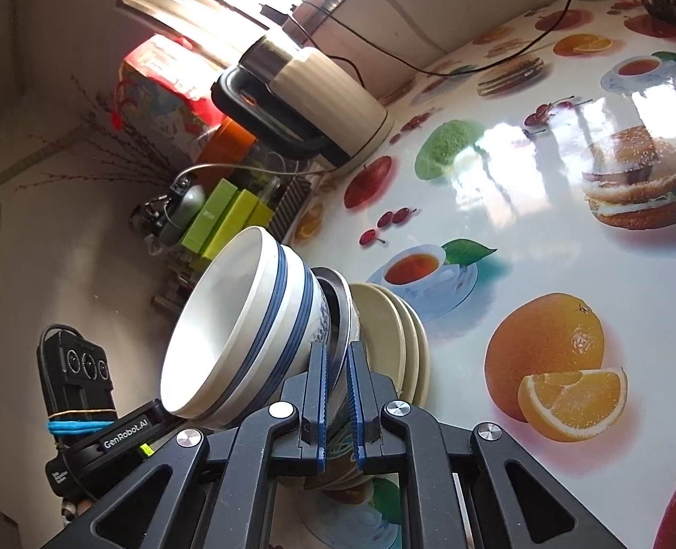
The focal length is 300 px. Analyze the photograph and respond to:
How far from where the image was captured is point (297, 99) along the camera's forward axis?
34.2 centimetres

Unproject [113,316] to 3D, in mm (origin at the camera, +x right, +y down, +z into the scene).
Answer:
(-804, 153, 833)

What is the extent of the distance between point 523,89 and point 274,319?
29.8cm

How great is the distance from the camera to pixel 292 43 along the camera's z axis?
32.7 cm

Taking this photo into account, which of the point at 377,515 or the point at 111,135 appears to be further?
the point at 111,135

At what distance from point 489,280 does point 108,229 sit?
1168 millimetres

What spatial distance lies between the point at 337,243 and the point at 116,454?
0.952 ft

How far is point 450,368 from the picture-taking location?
0.499 feet

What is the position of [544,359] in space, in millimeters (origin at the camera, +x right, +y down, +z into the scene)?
(98, 40, 111)

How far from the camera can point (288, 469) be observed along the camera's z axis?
0.212ft

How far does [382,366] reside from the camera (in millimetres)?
153

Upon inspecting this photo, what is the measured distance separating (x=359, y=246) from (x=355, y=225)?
37mm

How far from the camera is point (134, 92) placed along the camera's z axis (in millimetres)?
464

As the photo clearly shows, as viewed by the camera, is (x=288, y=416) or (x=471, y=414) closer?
(x=288, y=416)

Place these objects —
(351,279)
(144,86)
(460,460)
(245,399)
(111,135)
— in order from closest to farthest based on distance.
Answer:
(460,460) < (245,399) < (351,279) < (144,86) < (111,135)

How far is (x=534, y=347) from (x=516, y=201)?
99 millimetres

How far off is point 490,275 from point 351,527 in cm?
17.7

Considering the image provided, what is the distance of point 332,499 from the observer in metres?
0.156

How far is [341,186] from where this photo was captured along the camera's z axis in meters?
0.417

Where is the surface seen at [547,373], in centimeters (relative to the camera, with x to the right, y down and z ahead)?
(9.7, 4.6, 10.7)

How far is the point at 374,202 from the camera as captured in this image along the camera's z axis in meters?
0.316

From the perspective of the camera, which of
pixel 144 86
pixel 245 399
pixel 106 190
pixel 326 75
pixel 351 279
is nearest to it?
pixel 245 399

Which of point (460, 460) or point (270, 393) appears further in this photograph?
point (270, 393)
